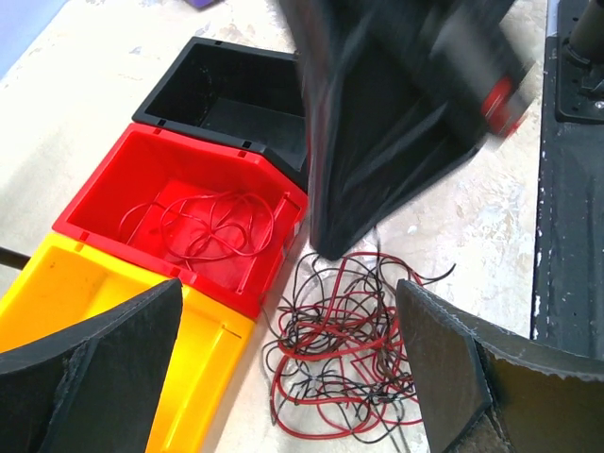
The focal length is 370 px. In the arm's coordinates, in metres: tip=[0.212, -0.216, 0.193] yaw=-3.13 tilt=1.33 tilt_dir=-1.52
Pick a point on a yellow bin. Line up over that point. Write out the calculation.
Yellow bin: at (70, 282)
Spot straight below the gripper: (326, 356)
Error right in the image ≈ -0.220 m
Error up in the image ≈ 0.061 m
Image right, in the arm's axes = (cos(yaw), sin(yaw)) = (cos(-3.13), sin(-3.13)) = (-1.000, -0.012)
Image up, in the arm's axes = (-sin(yaw), cos(yaw)) = (0.012, -1.000)
Move = error right × image right + error up × image up = -0.220 × (-1.000, -0.012) + 0.061 × (0.012, -1.000) = (0.221, -0.058) m
Goal = tip + move = (0.212, -0.216) + (0.221, -0.058) = (0.433, -0.274) m
Distance to move = √(0.221² + (-0.058)²) = 0.228 m
Lined up before the move (within 0.02 m)? 0.228 ≥ 0.02, so no
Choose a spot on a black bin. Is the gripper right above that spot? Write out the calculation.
Black bin: at (231, 94)
Spot straight below the gripper: (326, 356)
Error right in the image ≈ -0.103 m
Error up in the image ≈ 0.295 m
Image right, in the arm's axes = (cos(yaw), sin(yaw)) = (cos(-3.13), sin(-3.13)) = (-1.000, -0.012)
Image up, in the arm's axes = (-sin(yaw), cos(yaw)) = (0.012, -1.000)
Move = error right × image right + error up × image up = -0.103 × (-1.000, -0.012) + 0.295 × (0.012, -1.000) = (0.107, -0.294) m
Goal = tip + move = (0.212, -0.216) + (0.107, -0.294) = (0.319, -0.510) m
Distance to move = √(0.107² + (-0.294)²) = 0.313 m
Lined up (within 0.02 m)? 0.313 ≥ 0.02, so no
